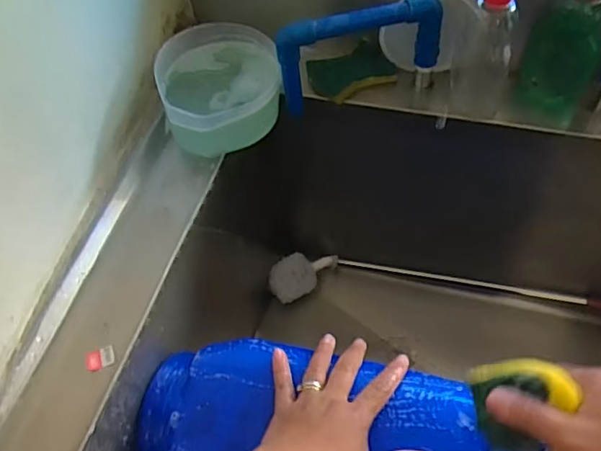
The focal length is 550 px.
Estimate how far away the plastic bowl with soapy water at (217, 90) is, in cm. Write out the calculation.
Edge pixels: (217, 22), (217, 156)
Physical size ≈ 15.7 cm
Size in the image = 156 - 22 = 134 px
Distance from the camera = focal length × physical size / size in the image = 550 × 15.7 / 134 = 64.4 cm
